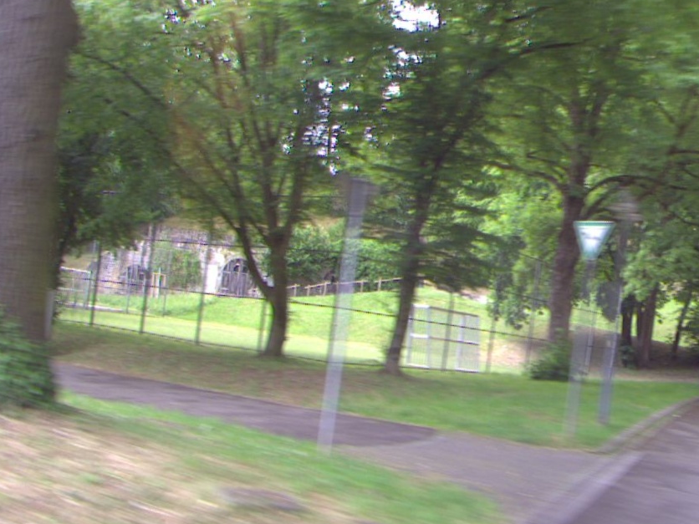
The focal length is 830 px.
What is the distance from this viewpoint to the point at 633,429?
12.7m

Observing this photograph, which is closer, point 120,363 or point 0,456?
point 0,456

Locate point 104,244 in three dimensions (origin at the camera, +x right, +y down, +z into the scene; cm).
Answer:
(-711, -39, 2643)

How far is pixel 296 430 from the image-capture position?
10.7 metres

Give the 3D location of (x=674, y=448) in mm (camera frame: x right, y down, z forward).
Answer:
(4927, 2701, 11787)

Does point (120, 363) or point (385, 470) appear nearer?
point (385, 470)

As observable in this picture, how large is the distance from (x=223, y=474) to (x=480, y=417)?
685cm

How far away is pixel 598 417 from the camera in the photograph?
13.8 meters

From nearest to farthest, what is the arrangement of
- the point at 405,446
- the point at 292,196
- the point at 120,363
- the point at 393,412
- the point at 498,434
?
the point at 405,446 < the point at 498,434 < the point at 393,412 < the point at 120,363 < the point at 292,196

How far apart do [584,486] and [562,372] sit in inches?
586

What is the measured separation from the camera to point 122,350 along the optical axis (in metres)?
19.7

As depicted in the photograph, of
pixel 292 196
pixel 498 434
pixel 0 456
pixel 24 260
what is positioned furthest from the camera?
pixel 292 196

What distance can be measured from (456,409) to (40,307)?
7.71 meters

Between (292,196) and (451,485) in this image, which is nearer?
(451,485)

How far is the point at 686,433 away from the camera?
44.9 feet

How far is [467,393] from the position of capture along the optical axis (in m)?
16.0

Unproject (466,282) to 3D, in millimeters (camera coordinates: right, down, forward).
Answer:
(2775, 467, 19561)

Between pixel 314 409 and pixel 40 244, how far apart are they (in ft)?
22.8

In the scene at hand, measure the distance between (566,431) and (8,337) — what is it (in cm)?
750

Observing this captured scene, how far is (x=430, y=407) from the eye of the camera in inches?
536

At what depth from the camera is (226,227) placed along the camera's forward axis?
2070cm

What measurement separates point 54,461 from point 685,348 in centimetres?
4405

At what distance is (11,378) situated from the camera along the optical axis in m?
6.72
